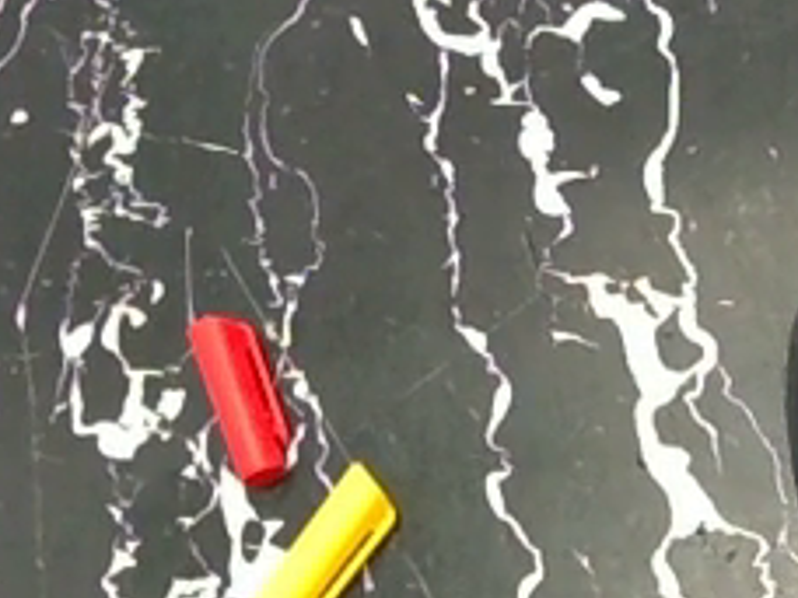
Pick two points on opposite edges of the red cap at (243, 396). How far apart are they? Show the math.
Real span ≈ 4.2 cm
Edges: (217, 315), (272, 481)
Span in pixels = √((272 - 217)² + (481 - 315)²) = 175 px
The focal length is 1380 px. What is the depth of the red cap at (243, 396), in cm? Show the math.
Distance = focal length · real span / span in pixels = 1380 · 4.2 / 175 = 33.1 cm
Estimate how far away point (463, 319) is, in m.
0.32
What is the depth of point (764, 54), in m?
0.33
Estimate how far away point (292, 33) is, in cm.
37.1
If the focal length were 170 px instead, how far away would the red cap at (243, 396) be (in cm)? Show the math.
Distance = focal length · real span / span in pixels = 170 · 4.2 / 175 = 4.1 cm
